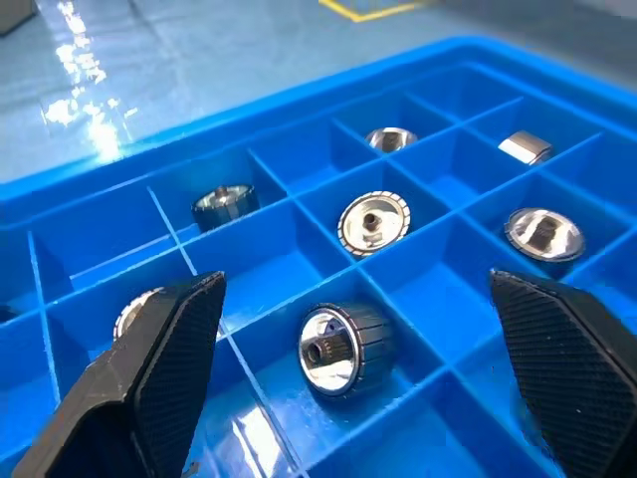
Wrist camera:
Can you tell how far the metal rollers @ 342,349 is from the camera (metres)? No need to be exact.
0.15 metres
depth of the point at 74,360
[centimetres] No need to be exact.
15 centimetres
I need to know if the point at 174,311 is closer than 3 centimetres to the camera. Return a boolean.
false
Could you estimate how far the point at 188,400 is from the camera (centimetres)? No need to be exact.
7 centimetres
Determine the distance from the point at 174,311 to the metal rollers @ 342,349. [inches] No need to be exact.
4 inches
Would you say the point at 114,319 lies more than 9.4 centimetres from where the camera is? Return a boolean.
true
